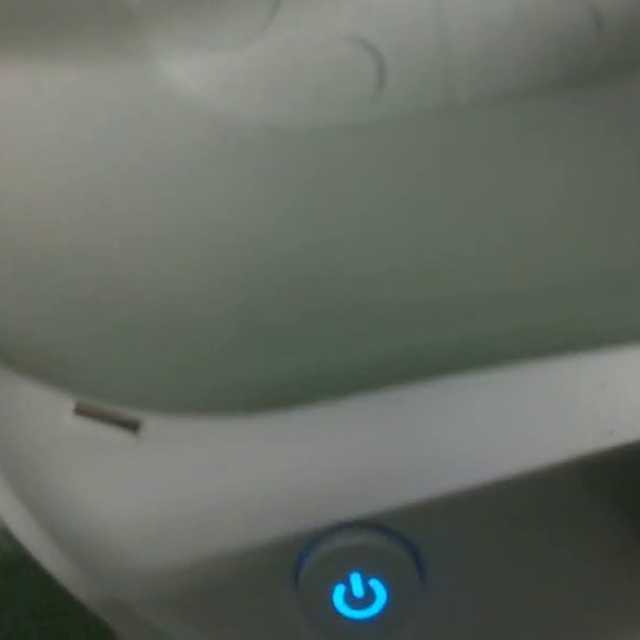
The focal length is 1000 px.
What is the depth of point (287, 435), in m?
0.117
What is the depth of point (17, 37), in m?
0.072
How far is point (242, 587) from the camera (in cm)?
12.5
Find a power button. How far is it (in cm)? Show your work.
Pixel: (356, 577)
Endpoints: (296, 582), (423, 582)
Apparent size = 423 − 296 = 127 px
True size ≈ 1.6 cm
Distance from the camera = focal length × true size / apparent size = 1000 × 1.6 / 127 = 12.6 cm
